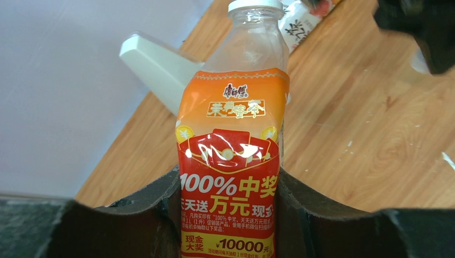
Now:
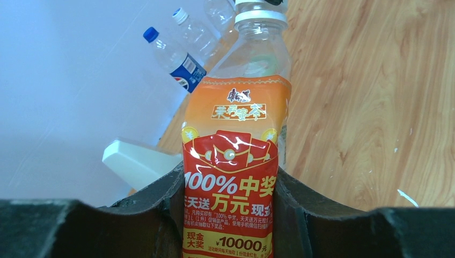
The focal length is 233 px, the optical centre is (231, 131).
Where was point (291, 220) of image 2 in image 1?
on the gripper
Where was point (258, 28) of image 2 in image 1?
moved
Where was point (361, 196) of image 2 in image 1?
[395, 149]
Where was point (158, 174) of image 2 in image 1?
[178, 82]
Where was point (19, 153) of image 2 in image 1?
[34, 31]
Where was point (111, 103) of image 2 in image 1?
out of view
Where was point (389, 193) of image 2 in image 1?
[430, 154]
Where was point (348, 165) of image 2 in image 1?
[392, 113]
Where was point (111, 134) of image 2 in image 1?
[131, 26]
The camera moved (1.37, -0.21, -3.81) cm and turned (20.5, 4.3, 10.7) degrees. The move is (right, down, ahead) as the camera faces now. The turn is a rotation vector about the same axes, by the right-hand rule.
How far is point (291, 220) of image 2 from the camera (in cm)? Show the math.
Match in image 1: it moves with the camera, so can't triangulate
Depth ≈ 7.6 cm
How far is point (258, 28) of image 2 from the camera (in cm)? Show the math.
Match in image 1: it moved, so can't triangulate
Depth ≈ 12.5 cm
